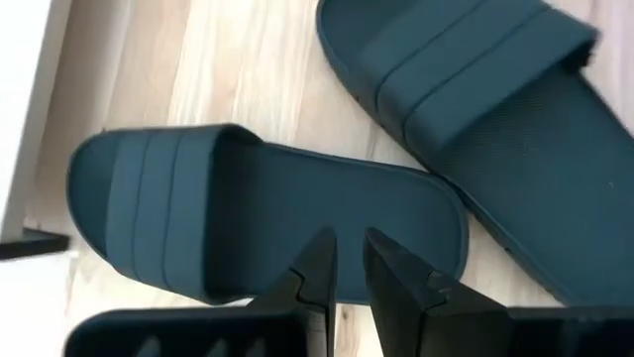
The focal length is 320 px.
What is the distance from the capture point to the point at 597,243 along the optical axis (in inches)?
6.74

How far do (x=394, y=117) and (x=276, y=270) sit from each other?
11.1 centimetres

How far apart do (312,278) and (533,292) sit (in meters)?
0.172

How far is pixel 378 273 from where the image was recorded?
0.084 metres

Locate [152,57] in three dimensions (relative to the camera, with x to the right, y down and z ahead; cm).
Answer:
(-12.1, -9.0, 22.9)

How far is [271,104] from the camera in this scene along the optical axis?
8.38 inches

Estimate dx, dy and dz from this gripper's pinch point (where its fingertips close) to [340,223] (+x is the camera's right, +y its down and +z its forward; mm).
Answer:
(2, 6, 83)

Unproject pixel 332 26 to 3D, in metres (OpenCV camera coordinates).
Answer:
(0.008, -0.097, 0.200)

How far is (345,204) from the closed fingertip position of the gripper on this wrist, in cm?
8.4

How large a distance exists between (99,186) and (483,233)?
0.773 ft

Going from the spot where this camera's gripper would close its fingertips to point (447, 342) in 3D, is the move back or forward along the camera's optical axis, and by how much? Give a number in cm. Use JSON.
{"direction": "back", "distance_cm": 6.0}

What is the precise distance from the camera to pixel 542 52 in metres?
0.141

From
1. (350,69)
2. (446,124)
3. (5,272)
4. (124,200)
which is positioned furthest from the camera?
(5,272)

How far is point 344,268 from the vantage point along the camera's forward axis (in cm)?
18.8

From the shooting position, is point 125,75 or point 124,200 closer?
point 124,200

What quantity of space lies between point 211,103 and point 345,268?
140mm

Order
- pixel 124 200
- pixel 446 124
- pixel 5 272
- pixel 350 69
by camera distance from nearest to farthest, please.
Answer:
pixel 446 124 < pixel 124 200 < pixel 350 69 < pixel 5 272

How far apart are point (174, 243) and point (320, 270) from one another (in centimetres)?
11.0

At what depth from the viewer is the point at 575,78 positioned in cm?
17.8

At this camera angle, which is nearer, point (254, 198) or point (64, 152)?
point (254, 198)

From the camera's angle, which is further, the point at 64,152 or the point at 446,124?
the point at 64,152

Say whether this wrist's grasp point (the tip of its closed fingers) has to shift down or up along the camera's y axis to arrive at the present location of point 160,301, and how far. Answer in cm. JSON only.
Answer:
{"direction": "down", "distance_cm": 5.9}

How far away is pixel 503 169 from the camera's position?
7.06 inches

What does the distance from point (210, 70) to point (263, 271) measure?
5.52 inches

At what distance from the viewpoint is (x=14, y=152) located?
0.185 meters

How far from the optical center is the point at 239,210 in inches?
7.46

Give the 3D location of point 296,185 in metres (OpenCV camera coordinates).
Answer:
(-0.014, 0.002, 0.197)
